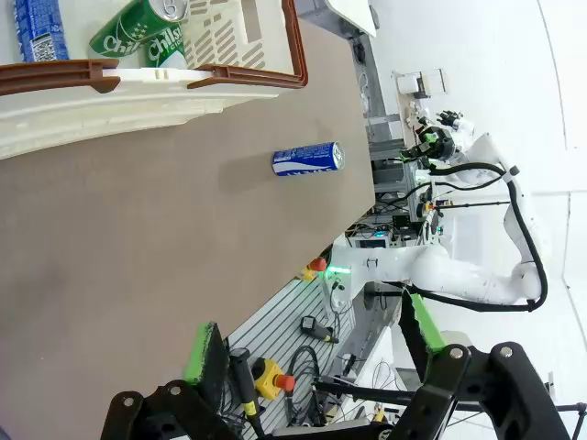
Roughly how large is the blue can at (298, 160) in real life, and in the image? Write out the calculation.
True span ≈ 13.7 cm
Edge pixels: (272, 164), (343, 154)
Span in pixels = sqrt((343 - 272)^2 + (164 - 154)^2) = 72 px
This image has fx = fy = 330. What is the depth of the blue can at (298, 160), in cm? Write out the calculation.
Distance from the camera = focal length * true span / span in pixels = 330 * 13.7 / 72 = 62.8 cm
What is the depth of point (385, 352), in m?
1.34
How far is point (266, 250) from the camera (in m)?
0.61
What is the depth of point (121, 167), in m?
0.36
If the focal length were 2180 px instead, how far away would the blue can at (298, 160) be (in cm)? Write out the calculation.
Distance from the camera = focal length * true span / span in pixels = 2180 * 13.7 / 72 = 414.8 cm
